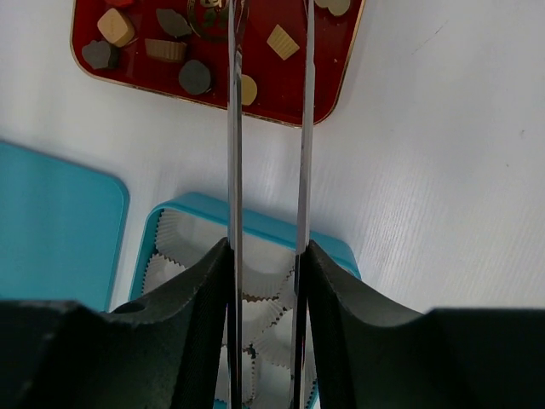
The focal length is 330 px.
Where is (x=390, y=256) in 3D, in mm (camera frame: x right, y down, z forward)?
(109, 49, 310)

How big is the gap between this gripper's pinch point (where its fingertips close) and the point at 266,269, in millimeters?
170

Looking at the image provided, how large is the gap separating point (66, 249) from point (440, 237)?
0.376 m

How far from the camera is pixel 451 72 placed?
27.4 cm

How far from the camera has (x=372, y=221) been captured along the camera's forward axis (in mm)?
306

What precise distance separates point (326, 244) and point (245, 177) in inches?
3.83

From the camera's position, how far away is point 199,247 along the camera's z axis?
0.324m

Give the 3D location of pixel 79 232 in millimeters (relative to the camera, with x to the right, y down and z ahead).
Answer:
(-203, 29, 346)

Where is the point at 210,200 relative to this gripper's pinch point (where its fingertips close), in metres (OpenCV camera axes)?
(-0.055, -0.021, 0.158)

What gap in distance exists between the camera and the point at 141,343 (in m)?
0.048

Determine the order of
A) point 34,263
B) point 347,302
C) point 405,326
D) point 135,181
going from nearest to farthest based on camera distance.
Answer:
point 405,326 → point 347,302 → point 135,181 → point 34,263

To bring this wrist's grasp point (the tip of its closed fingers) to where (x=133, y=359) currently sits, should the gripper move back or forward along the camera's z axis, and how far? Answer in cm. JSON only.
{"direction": "back", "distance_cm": 10.2}

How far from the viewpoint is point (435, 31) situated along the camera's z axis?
0.270 m

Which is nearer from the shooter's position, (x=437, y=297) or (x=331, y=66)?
(x=331, y=66)

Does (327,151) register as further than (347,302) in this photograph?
Yes

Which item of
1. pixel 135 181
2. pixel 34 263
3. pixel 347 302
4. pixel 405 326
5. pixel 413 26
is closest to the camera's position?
pixel 405 326

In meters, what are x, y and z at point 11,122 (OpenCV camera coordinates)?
(-0.264, -0.082, 0.332)

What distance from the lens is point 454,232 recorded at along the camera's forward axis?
29.8 centimetres

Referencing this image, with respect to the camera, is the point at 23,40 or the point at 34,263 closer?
the point at 23,40

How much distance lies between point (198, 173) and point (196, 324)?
25.9 centimetres

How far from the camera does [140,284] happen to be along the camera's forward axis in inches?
11.94

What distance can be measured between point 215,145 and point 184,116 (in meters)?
0.040

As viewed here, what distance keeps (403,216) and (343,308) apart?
0.251m

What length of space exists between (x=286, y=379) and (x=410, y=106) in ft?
0.894

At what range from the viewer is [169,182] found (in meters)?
0.323

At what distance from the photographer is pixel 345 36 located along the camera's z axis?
0.901 feet

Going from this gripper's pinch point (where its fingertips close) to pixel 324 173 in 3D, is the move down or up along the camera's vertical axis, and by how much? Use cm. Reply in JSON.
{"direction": "up", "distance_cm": 4.6}
